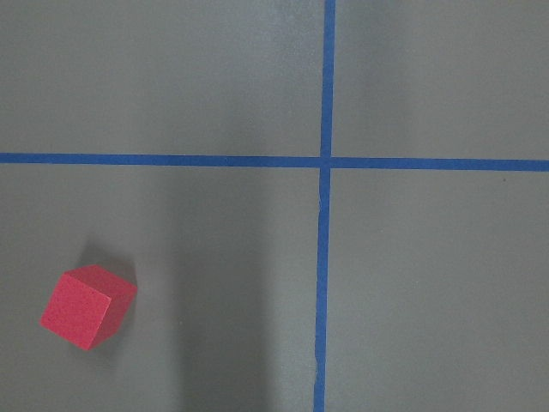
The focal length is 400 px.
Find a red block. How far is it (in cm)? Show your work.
Location: (90, 300)
Edges: (68, 340), (107, 271)
Span in the image = √((107 - 68)² + (340 - 271)²) = 79 px
True span ≈ 6.8 cm
Depth = focal length · true span / span in the image = 400 · 6.8 / 79 = 34.4 cm
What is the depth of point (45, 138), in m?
0.389
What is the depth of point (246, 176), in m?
0.374
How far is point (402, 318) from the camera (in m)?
0.365
